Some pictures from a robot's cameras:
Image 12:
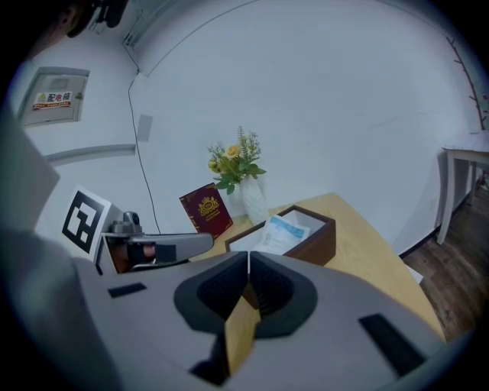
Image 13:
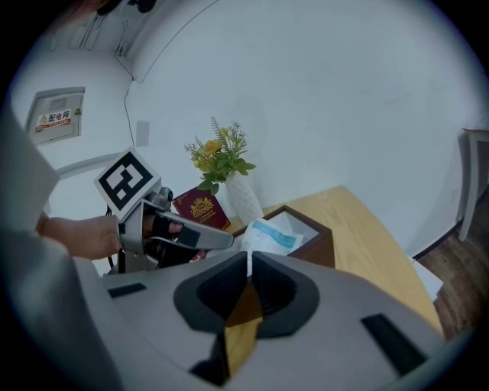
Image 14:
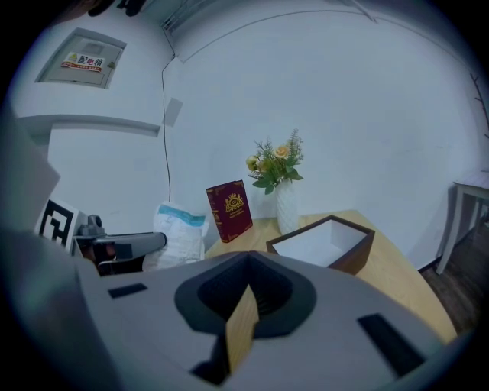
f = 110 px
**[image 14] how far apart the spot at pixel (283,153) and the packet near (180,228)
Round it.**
29 centimetres

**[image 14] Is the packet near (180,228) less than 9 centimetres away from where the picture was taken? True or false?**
false

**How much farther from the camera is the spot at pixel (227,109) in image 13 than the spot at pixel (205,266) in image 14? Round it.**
35 centimetres

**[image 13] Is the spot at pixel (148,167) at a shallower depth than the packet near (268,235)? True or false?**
true

